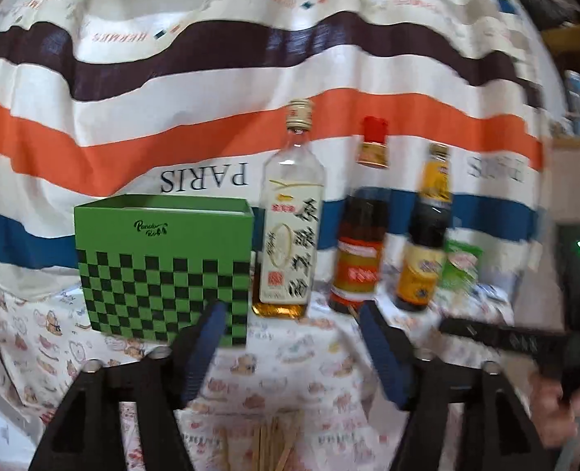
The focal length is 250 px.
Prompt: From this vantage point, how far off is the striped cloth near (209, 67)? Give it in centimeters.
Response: Around 22.1 centimeters

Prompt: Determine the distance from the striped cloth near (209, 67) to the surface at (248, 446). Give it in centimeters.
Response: Around 44.1 centimeters

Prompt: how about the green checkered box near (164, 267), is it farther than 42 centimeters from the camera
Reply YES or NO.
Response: NO

